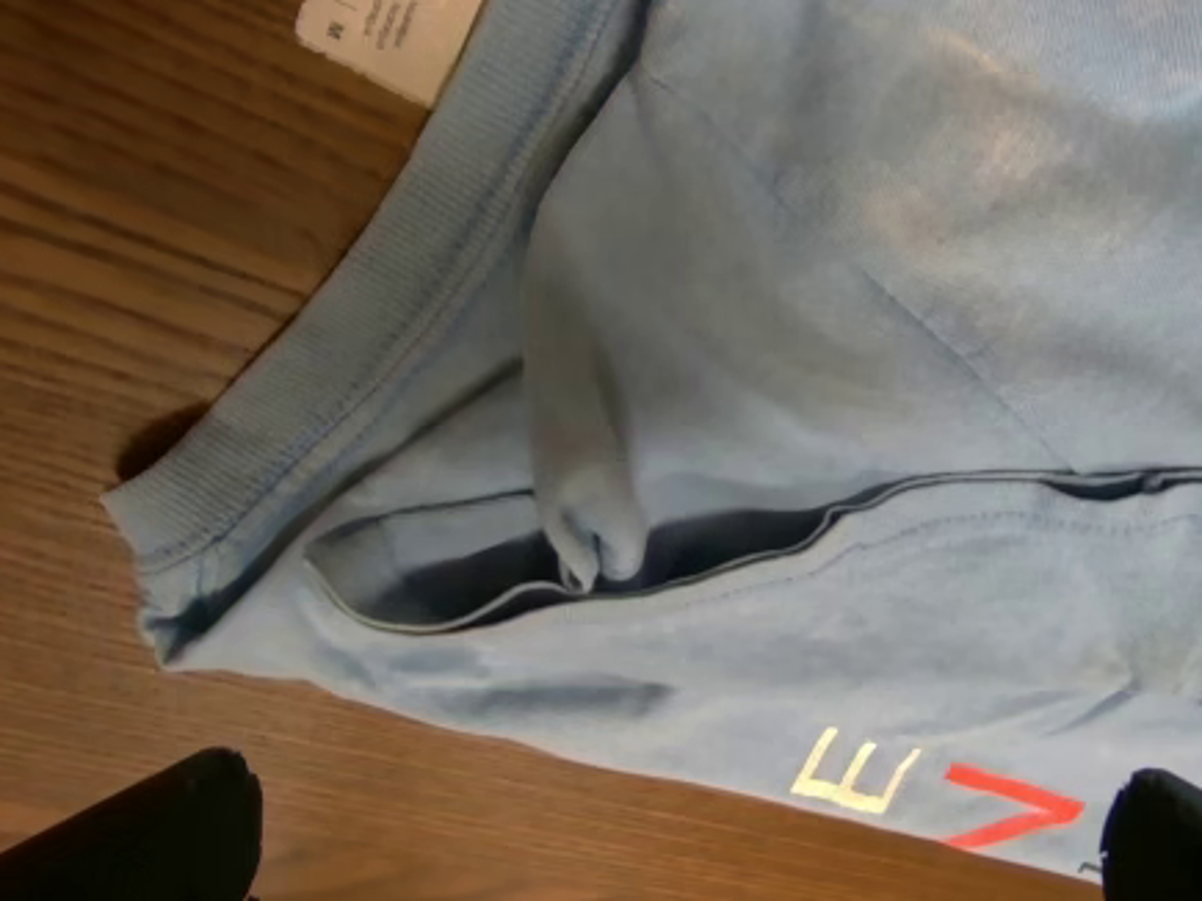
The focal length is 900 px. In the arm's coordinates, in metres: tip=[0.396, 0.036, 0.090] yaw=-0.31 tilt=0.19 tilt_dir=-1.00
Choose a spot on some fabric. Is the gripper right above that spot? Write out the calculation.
Fabric: pixel (885, 440)
Spot straight below the gripper: (615, 398)
Gap right in the picture ≈ 0.054 m
Gap up in the picture ≈ -0.010 m
Picture right, in the arm's axes = (cos(yaw), sin(yaw)) = (cos(-0.31), sin(-0.31)) = (0.952, -0.305)
Picture up, in the arm's axes = (-sin(yaw), cos(yaw)) = (0.305, 0.952)
Move = gap right · picture right + gap up · picture up = 0.054 · (0.952, -0.305) + (-0.010) · (0.305, 0.952) = (0.048, -0.026) m
Target = tip + move = (0.396, 0.036) + (0.048, -0.026) = (0.444, 0.010) m
Length of the move = √(0.048² + (-0.026)²) = 0.055 m
Lined up (within 0.02 m)? 0.055 ≥ 0.02, so no
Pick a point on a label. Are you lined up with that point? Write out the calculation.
Label: pixel (388, 26)
Spot straight below the gripper: (615, 398)
Gap right in the picture ≈ -0.032 m
Gap up in the picture ≈ 0.064 m
Picture right, in the arm's axes = (cos(yaw), sin(yaw)) = (cos(-0.31), sin(-0.31)) = (0.952, -0.305)
Picture up, in the arm's axes = (-sin(yaw), cos(yaw)) = (0.305, 0.952)
Move = gap right · picture right + gap up · picture up = -0.032 · (0.952, -0.305) + 0.064 · (0.305, 0.952) = (-0.011, 0.071) m
Target = tip + move = (0.396, 0.036) + (-0.011, 0.071) = (0.385, 0.107) m
Length of the move = √((-0.011)² + 0.071²) = 0.072 m
Lined up (within 0.02 m)? 0.072 ≥ 0.02, so no
